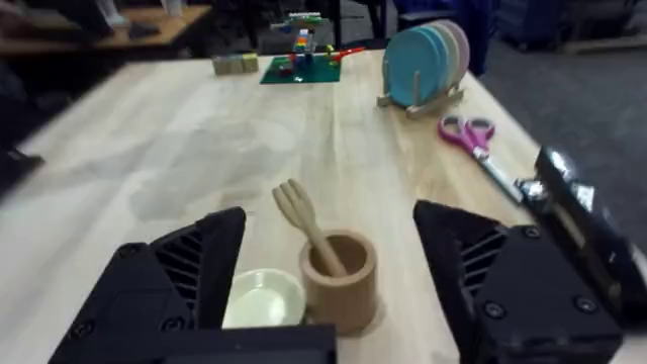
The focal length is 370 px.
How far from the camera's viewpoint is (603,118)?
2.217m

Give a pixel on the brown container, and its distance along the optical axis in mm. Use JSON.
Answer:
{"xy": [339, 280], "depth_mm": 259}

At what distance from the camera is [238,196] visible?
442 millimetres

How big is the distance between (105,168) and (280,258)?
12.68 inches

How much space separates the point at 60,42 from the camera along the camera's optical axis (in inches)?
49.54

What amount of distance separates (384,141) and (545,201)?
220mm

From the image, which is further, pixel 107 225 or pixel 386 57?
pixel 386 57

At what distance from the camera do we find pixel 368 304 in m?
0.275

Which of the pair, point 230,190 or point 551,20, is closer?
point 230,190

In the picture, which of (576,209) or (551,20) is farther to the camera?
(551,20)

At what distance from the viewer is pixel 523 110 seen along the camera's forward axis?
238.2 centimetres

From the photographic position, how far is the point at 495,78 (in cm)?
287.4

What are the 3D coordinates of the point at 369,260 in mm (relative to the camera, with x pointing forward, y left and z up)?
(271, -30, -61)

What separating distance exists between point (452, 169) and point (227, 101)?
1.392 feet

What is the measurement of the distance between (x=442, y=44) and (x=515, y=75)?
2.748 m

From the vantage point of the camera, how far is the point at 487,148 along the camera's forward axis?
1.564 feet

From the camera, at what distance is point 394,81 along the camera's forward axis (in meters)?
0.601

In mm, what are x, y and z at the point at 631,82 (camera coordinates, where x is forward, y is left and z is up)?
(2628, -2159, 673)
